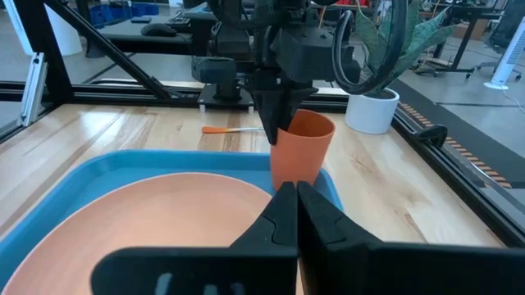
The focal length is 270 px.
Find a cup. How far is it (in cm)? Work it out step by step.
Location: (298, 152)
Opposite edges: (276, 144), (322, 160)
Span in pixels = √((322 − 276)² + (160 − 144)²) = 49 px
Actual span ≈ 6.3 cm
Depth = focal length × actual span ÷ span in pixels = 270 × 6.3 ÷ 49 = 34.7 cm
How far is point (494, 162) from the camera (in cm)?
211.4
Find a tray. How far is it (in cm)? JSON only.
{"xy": [116, 169], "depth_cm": 40.0}
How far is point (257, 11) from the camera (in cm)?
26.6
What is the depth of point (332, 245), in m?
0.060
